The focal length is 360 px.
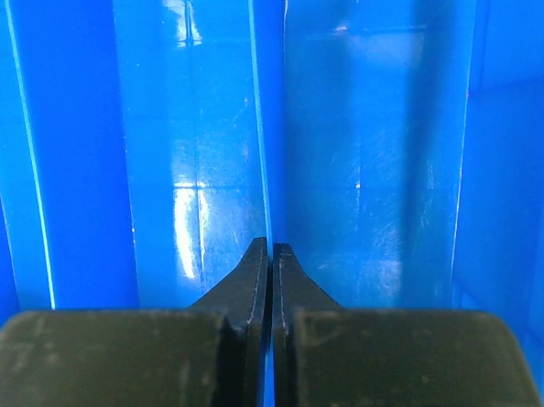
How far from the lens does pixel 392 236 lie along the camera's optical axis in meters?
0.167

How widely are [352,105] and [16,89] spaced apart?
165 millimetres

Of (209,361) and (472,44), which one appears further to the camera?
(472,44)

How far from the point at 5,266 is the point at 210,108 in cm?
14.7

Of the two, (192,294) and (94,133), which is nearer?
(94,133)

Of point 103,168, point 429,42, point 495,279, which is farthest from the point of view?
point 103,168

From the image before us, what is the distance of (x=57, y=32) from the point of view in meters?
0.155

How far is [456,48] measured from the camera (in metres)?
0.150

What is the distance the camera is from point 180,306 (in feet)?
0.646

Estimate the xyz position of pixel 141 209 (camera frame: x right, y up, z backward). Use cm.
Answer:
(-6.9, -0.3, -18.9)

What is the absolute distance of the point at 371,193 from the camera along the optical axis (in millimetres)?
166

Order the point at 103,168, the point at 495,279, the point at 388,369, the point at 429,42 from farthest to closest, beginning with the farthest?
the point at 103,168 > the point at 429,42 > the point at 495,279 > the point at 388,369

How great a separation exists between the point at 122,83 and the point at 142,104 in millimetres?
14

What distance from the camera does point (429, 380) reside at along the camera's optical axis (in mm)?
29

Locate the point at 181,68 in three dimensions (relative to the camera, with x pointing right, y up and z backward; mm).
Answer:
(-43, 65, -172)

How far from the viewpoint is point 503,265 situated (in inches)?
4.88

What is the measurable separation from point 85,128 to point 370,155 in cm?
13.1

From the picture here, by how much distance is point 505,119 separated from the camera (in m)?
0.125

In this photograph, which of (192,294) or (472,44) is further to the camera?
(192,294)

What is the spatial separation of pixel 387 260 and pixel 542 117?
0.288ft

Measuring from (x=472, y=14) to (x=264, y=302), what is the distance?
145 millimetres

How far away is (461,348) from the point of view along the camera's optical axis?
3.1 centimetres

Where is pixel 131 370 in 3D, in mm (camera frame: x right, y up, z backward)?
(-12, -14, -30)
